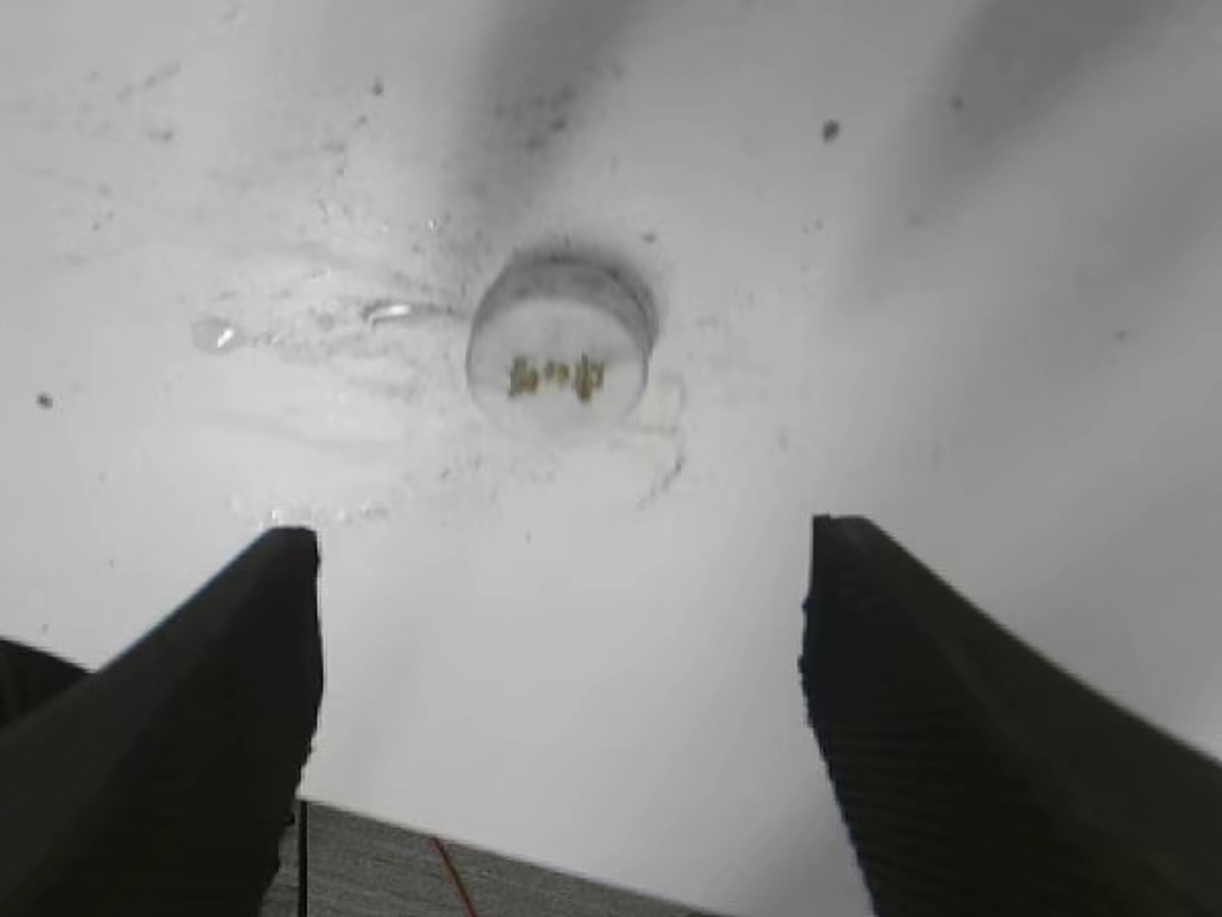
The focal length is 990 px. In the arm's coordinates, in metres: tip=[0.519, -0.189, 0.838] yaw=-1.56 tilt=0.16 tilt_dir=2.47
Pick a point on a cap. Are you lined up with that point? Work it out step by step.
Cap: pixel (560, 342)
Where the gripper would land: (589, 401)
Error right in the picture ≈ -0.005 m
Error up in the picture ≈ 0.010 m
Picture right, in the arm's axes = (cos(yaw), sin(yaw)) = (cos(-1.56), sin(-1.56)) = (0.011, -1.000)
Picture up, in the arm's axes = (-sin(yaw), cos(yaw)) = (1.000, 0.011)
Move = error right * picture right + error up * picture up = -0.005 * (0.011, -1.000) + 0.010 * (1.000, 0.011) = (0.010, 0.005) m
New position = tip + move = (0.519, -0.189) + (0.010, 0.005) = (0.529, -0.184) m
Length of the move = sqrt(0.010^2 + 0.005^2) = 0.011 m
Lined up (within 0.02 m)? 0.011 < 0.02, so yes
